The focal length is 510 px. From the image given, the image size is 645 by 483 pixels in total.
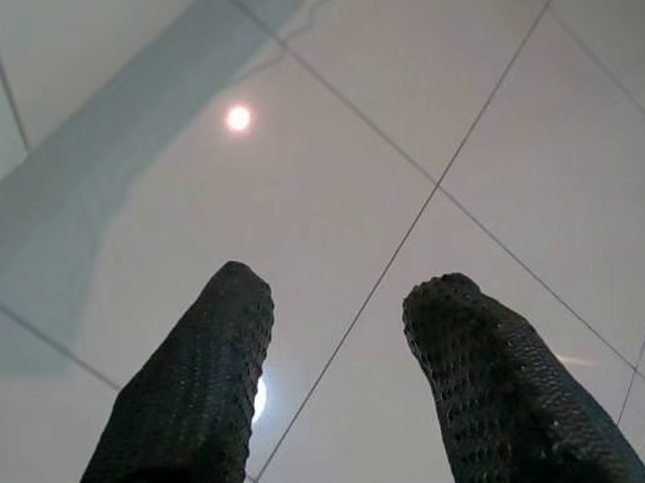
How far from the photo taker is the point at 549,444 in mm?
58

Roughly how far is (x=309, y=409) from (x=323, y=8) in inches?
27.47

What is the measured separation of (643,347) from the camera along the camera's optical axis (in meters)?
1.04

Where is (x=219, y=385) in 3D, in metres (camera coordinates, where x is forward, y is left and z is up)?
(0.064, 0.013, -0.019)

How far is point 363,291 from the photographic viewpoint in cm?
83.2

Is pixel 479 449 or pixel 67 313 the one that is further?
pixel 67 313

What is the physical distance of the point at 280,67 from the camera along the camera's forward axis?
0.87 meters

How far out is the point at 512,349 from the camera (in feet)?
0.23

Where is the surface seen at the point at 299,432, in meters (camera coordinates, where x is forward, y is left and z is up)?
(0.731, 0.036, -0.281)

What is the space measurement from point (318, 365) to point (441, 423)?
27.23 inches

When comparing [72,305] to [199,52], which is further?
[199,52]

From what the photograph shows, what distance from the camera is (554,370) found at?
67mm

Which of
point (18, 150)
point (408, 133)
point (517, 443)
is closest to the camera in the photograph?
point (517, 443)

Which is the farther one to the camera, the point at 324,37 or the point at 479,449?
the point at 324,37

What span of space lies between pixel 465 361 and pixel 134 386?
0.05m

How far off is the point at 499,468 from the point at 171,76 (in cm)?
83.6

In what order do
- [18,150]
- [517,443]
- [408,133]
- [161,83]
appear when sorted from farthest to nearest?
1. [408,133]
2. [161,83]
3. [18,150]
4. [517,443]

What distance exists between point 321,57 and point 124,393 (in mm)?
905

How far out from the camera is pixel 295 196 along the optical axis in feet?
2.72

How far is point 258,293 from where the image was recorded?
0.301ft

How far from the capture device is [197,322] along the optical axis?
74 mm

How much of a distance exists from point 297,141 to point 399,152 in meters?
0.19

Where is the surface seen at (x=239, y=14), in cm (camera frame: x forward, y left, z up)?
(86.2, 14.2, 38.8)
